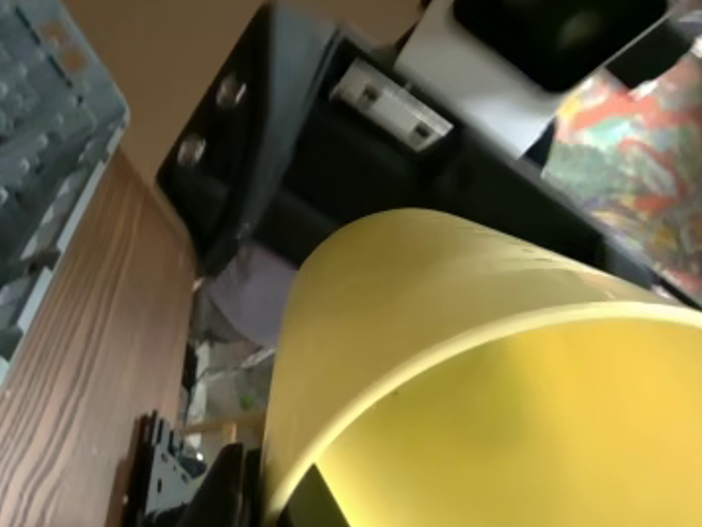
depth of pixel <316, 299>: 111 millimetres
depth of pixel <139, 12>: 780 millimetres
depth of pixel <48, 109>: 662 millimetres
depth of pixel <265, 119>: 137 millimetres
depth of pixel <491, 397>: 139 millimetres
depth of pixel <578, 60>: 182 millimetres
